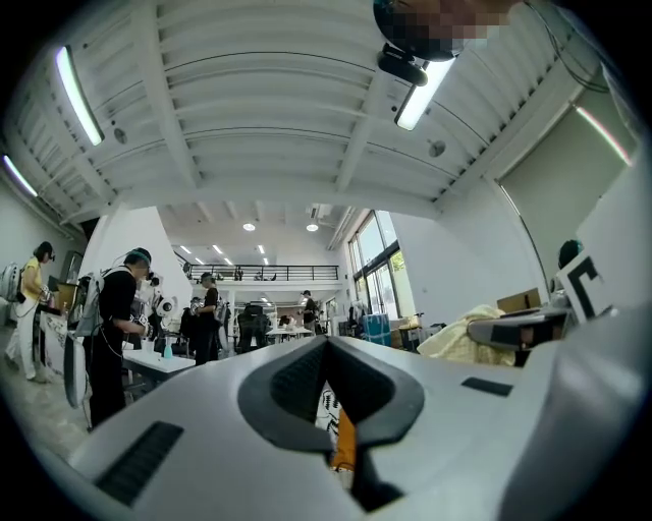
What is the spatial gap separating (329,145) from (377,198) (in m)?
1.025

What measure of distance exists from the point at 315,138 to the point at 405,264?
10.407 feet

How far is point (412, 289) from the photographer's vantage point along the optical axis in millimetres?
3206

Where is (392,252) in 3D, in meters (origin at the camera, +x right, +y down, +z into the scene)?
(2.008, -0.218, 4.377)

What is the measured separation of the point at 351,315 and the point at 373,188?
507.3 centimetres

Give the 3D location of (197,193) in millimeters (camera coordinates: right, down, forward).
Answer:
(-1657, -860, 1556)

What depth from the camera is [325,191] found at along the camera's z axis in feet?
6.364

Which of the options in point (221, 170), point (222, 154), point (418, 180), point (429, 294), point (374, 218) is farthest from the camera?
point (374, 218)

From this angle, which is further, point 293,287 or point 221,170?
point 293,287

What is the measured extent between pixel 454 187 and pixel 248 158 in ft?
10.345

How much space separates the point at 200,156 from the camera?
1315 millimetres

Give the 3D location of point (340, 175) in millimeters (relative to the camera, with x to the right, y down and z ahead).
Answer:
(195, -1083, 1813)

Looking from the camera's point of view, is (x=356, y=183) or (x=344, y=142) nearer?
(x=344, y=142)

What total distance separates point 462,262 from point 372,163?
2155 mm

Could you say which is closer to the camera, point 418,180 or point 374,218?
point 418,180

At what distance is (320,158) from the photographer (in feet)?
5.454

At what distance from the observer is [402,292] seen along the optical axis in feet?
13.134

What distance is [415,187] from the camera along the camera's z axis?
2160mm

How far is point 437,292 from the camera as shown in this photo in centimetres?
256.5

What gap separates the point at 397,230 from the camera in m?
3.659

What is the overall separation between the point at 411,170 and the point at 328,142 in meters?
1.237

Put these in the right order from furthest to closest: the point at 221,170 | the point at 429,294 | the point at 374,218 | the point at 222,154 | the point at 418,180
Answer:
1. the point at 374,218
2. the point at 429,294
3. the point at 418,180
4. the point at 221,170
5. the point at 222,154

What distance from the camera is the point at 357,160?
60.38 inches
